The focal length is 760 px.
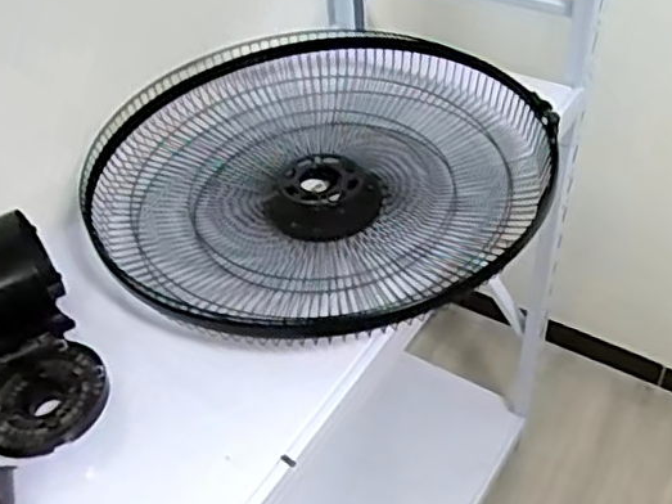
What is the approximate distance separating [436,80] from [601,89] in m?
0.720

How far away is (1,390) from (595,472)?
4.182 feet

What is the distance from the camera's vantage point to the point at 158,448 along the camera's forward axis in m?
0.687

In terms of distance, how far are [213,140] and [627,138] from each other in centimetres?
103.8

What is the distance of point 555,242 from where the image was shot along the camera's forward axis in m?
1.245

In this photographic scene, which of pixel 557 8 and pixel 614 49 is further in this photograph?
pixel 614 49

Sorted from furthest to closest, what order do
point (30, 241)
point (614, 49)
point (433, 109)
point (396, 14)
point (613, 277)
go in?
point (613, 277), point (614, 49), point (396, 14), point (433, 109), point (30, 241)

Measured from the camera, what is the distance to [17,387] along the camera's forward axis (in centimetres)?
70.8

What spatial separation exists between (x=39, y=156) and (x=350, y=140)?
360mm

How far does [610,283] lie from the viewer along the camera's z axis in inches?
69.94

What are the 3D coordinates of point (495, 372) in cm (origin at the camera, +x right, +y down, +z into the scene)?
(38.3, 28.9, 181.1)

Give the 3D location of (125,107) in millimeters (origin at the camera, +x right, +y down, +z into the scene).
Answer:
(-262, -180, 952)

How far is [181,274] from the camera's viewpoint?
80.2 cm

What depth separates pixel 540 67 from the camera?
53.81 inches

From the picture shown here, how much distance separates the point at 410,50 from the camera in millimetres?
1060

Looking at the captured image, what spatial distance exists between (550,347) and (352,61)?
1.023m

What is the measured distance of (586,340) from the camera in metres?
1.803

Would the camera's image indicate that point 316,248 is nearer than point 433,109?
Yes

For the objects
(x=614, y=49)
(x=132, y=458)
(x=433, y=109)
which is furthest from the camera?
(x=614, y=49)

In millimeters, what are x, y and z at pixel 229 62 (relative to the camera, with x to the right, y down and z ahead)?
(-144, -256, 1031)

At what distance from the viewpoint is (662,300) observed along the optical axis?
172.8cm

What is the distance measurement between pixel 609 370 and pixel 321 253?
3.811ft

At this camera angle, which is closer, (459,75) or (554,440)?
(459,75)
